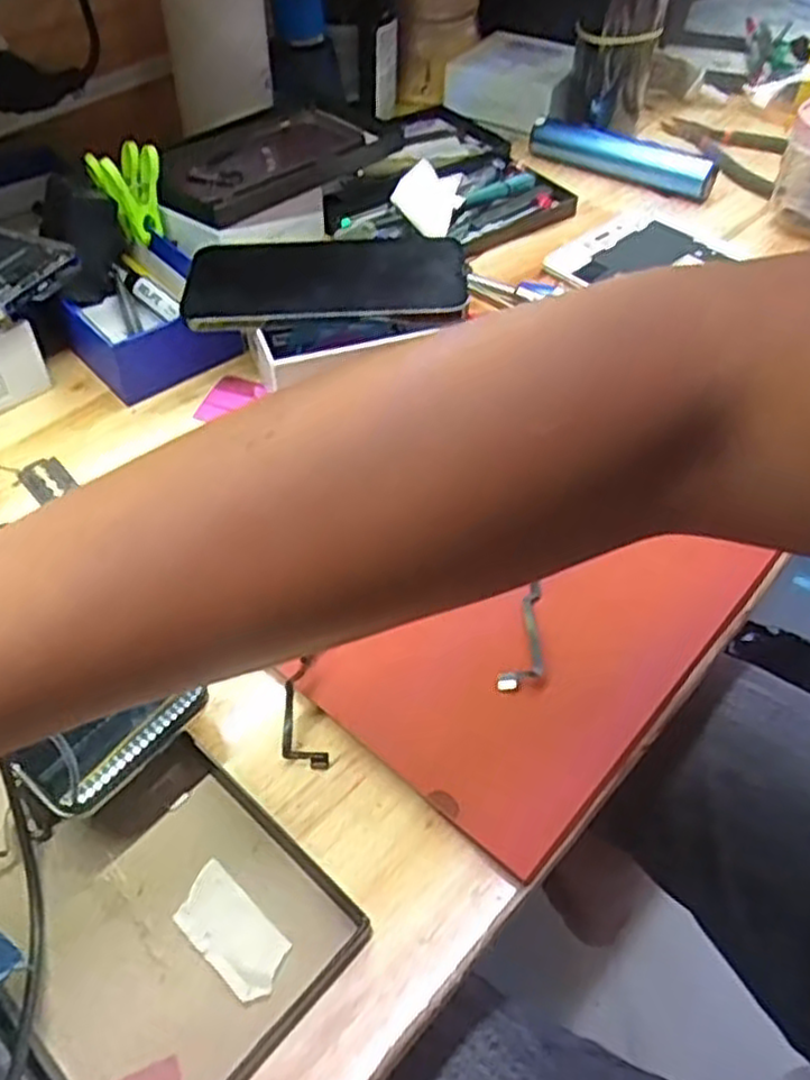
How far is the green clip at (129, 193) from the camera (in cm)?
49.9
